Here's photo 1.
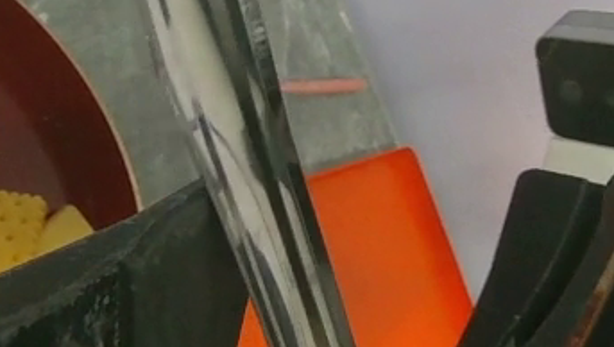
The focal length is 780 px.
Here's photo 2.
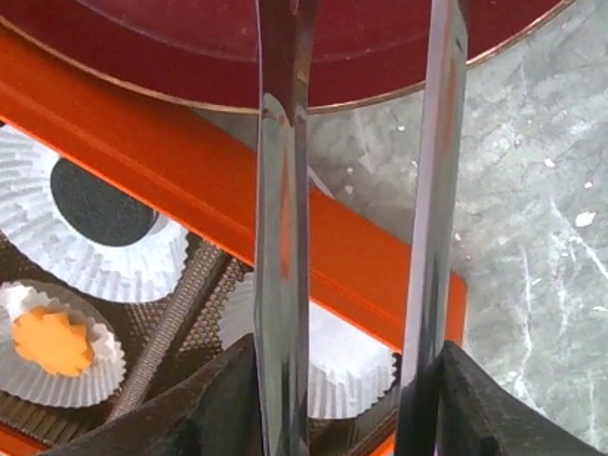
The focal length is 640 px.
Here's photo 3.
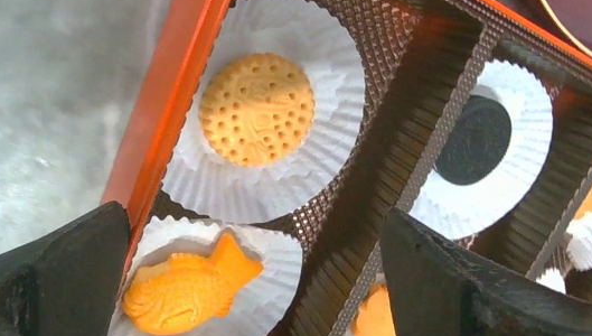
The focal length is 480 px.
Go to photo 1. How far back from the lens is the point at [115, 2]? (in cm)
Around 50.7 centimetres
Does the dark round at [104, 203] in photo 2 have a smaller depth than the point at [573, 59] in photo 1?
No
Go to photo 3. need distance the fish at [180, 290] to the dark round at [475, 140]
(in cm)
Around 15.5 centimetres
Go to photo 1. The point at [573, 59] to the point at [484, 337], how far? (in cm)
Around 9.7 centimetres
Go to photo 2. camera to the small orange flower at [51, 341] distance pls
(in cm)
Around 34.3 centimetres
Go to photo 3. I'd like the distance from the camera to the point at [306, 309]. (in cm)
Around 24.0 centimetres
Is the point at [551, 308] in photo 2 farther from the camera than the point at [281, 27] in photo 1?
No
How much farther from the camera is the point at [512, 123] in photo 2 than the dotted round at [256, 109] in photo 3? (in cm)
4.1 centimetres
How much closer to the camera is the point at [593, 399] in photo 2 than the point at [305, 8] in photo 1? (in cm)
39.5 centimetres
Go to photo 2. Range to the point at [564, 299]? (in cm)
Around 26.8 centimetres
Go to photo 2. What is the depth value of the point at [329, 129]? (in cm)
Around 25.7 centimetres
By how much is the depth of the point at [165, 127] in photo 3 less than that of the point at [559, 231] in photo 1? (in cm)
8.0 centimetres
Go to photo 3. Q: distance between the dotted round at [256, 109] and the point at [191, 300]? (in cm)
Around 8.9 centimetres
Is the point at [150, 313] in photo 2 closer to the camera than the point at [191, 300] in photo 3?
No
